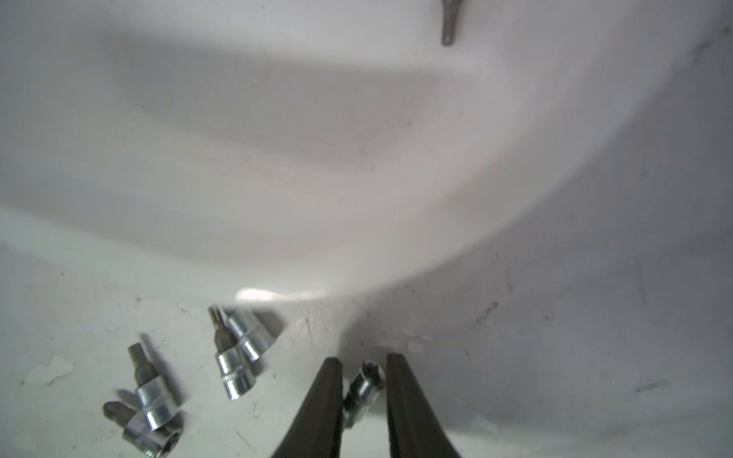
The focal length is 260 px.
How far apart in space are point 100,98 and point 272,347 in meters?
0.117

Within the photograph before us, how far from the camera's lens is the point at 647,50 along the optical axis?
7.3 cm

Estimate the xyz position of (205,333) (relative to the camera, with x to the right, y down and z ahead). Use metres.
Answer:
(-0.068, 0.044, 0.111)

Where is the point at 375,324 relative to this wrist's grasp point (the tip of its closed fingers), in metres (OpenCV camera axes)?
(0.004, -0.015, 0.002)

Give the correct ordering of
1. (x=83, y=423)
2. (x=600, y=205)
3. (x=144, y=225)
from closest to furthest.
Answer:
1. (x=600, y=205)
2. (x=144, y=225)
3. (x=83, y=423)

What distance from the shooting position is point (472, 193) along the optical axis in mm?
86

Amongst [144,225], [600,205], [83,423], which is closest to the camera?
[600,205]

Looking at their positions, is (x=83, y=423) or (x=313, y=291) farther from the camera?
(x=83, y=423)

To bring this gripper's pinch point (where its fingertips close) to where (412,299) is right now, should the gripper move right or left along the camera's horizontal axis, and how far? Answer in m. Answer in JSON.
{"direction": "right", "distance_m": 0.018}

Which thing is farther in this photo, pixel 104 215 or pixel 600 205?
pixel 104 215

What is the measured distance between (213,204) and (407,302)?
0.083 meters

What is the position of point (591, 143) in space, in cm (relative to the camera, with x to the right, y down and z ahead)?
(7.1, -2.3, 7.9)

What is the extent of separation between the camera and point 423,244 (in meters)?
0.091

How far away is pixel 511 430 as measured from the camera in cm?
9.4

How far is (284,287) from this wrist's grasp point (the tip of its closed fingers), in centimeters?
4.2

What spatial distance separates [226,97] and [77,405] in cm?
16.3

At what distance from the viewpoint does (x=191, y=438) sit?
0.391ft

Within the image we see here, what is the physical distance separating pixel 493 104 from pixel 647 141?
1.80 inches

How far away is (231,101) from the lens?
0.091 m

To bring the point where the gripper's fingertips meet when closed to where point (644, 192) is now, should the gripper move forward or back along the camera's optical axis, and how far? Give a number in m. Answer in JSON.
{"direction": "back", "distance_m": 0.017}

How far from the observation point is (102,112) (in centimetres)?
10.4

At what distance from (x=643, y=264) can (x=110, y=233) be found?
0.201 m

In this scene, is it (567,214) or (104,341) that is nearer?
(567,214)

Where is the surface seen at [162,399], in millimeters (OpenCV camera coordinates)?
(-86, 70, 110)

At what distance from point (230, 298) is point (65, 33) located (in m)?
0.117

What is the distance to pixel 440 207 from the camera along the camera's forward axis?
8.8 cm

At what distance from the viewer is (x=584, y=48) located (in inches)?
2.97
